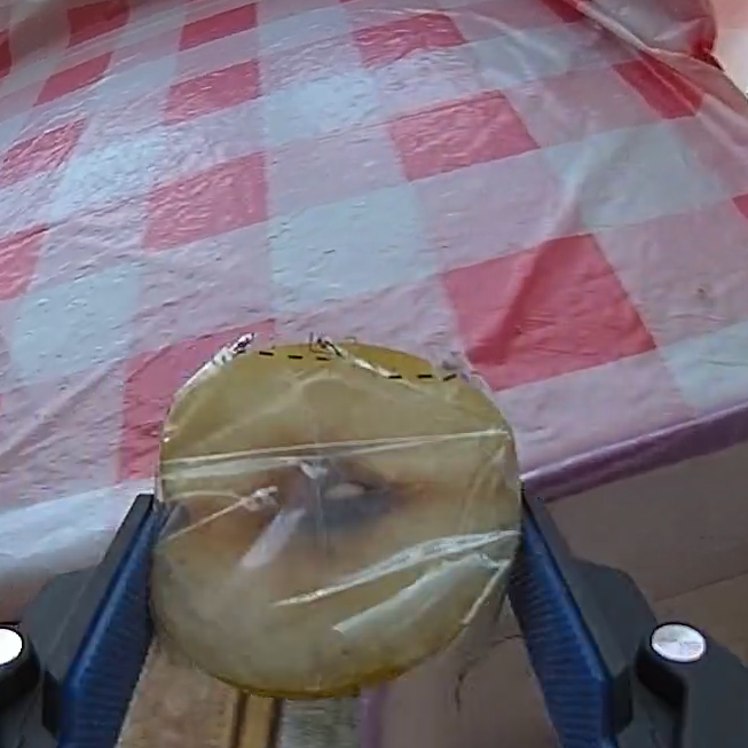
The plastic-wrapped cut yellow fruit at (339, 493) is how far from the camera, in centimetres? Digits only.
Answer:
10.7
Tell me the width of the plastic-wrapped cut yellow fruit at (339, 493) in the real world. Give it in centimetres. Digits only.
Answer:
5.5
